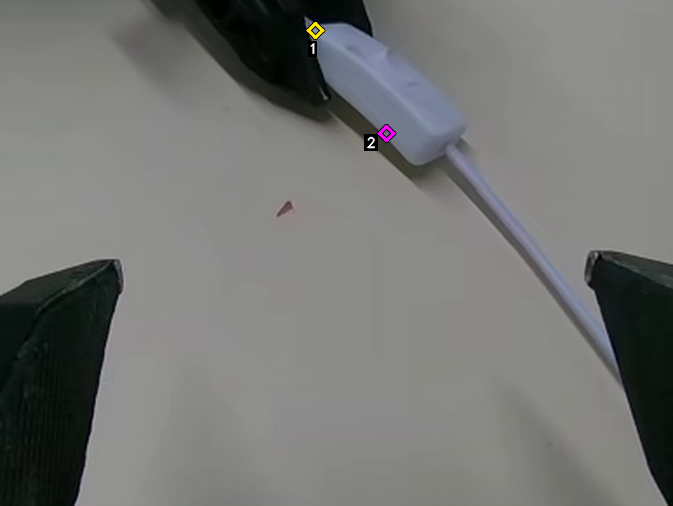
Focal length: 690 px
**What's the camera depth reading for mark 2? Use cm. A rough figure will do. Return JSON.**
{"estimate_cm": 21}

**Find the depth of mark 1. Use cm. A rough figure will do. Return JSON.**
{"estimate_cm": 22}

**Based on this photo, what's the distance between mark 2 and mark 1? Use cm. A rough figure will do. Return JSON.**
{"estimate_cm": 4}

